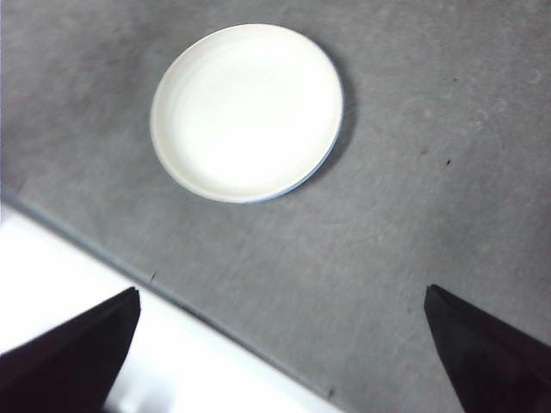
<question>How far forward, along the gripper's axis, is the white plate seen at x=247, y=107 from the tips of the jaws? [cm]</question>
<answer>33.7 cm</answer>
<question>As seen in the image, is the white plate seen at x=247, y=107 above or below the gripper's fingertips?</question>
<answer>above</answer>
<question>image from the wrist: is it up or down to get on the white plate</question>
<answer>up</answer>
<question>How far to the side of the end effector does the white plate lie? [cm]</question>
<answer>3.9 cm to the left</answer>
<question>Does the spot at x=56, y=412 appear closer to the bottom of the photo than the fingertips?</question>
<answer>yes</answer>
